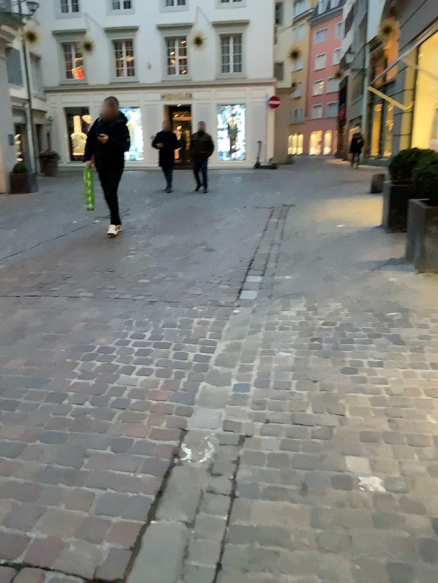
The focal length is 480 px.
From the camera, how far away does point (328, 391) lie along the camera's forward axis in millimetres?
2480

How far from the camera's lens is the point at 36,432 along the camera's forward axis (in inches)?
83.9

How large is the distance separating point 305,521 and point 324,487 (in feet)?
0.64

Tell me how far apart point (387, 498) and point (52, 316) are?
8.51 ft

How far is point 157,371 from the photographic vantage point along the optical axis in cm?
272

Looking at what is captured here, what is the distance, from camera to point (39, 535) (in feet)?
5.21

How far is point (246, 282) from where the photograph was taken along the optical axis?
14.5 ft

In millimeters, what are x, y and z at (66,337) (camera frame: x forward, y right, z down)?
(3152, -988, 339)

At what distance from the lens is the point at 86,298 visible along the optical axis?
3898mm

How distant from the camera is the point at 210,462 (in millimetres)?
1988

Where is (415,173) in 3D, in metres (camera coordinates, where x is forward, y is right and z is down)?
(4.63, 1.88, -1.07)

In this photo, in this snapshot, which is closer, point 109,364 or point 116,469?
point 116,469

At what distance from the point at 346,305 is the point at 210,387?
1.60 metres

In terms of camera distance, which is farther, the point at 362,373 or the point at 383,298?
the point at 383,298

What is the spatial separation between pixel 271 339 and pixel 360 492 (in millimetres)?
1447

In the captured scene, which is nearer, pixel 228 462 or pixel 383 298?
pixel 228 462

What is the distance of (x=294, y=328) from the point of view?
333 centimetres

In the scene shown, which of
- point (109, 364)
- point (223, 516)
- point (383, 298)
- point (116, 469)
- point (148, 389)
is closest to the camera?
point (223, 516)

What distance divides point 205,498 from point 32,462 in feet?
2.37

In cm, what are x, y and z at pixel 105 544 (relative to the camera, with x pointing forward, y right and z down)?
(156, -36, 84)

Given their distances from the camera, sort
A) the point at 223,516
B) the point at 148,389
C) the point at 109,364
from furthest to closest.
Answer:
1. the point at 109,364
2. the point at 148,389
3. the point at 223,516

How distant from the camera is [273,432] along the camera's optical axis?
85.2 inches

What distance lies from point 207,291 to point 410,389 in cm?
206
